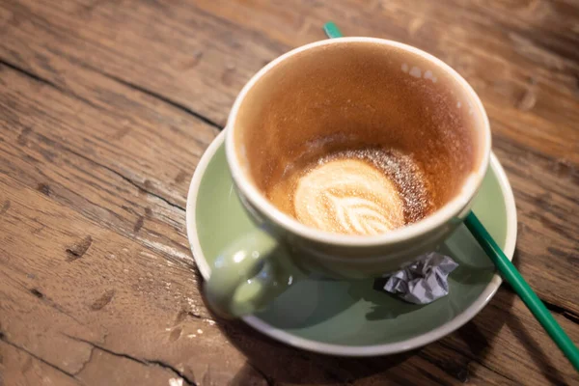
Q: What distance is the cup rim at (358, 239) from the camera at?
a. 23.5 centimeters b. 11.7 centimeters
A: a
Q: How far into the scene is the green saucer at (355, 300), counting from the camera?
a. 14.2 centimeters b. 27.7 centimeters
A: b
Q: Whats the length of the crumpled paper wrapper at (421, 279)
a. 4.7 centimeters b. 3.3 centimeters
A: b
